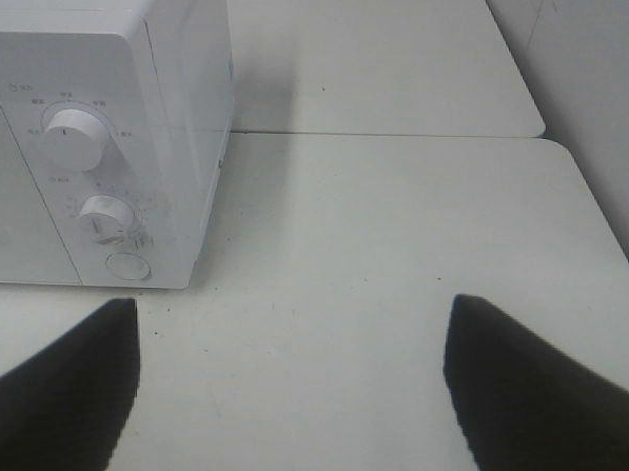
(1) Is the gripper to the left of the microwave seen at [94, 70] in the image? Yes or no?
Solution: no
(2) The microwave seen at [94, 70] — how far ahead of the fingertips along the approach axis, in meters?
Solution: roughly 0.216 m
